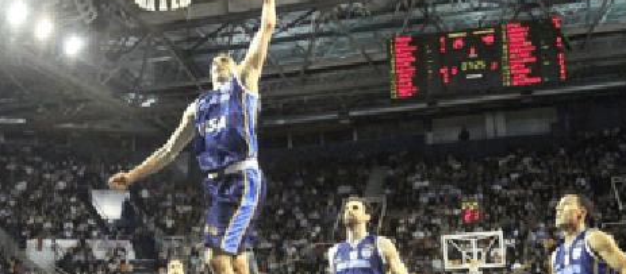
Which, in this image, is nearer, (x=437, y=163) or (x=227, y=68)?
(x=227, y=68)

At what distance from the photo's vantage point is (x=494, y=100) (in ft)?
96.5

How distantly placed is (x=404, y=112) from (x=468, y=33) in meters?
11.5

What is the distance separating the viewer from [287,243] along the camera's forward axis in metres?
28.6

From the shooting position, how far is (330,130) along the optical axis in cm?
3313

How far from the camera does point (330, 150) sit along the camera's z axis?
32.8m

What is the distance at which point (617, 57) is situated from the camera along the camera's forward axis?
24872 mm

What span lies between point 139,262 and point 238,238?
23961mm

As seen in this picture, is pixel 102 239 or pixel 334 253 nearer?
pixel 334 253

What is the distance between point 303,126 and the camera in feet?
106

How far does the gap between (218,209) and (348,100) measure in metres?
25.3

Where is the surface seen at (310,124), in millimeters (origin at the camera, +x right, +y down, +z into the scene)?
(-100, -398, 32242)

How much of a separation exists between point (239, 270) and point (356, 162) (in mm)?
27393

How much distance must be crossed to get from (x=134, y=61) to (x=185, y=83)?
7.83 feet

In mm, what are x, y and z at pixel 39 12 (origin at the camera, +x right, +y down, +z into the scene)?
(-5471, -2513, 19111)

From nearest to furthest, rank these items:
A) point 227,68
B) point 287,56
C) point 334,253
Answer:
point 227,68 → point 334,253 → point 287,56

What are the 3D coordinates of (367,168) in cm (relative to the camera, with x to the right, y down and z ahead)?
(172, 101, 3161)

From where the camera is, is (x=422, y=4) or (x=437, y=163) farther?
(x=437, y=163)

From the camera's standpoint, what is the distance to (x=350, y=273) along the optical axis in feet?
23.7

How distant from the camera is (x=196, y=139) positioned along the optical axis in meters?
4.90

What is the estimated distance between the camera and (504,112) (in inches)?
1229

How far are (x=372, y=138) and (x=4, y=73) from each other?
1285 centimetres

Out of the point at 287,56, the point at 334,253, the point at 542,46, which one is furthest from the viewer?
the point at 287,56
